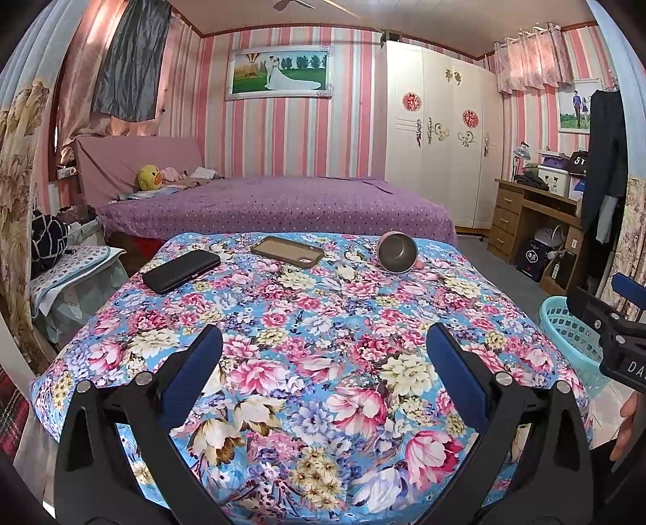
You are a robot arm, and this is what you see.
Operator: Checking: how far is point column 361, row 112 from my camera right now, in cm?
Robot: 269
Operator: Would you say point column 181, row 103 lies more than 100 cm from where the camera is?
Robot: yes
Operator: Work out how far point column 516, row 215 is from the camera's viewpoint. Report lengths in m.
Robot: 1.71
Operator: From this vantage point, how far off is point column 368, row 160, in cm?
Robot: 293
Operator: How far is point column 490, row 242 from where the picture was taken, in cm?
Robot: 212
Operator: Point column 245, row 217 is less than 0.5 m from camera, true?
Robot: no
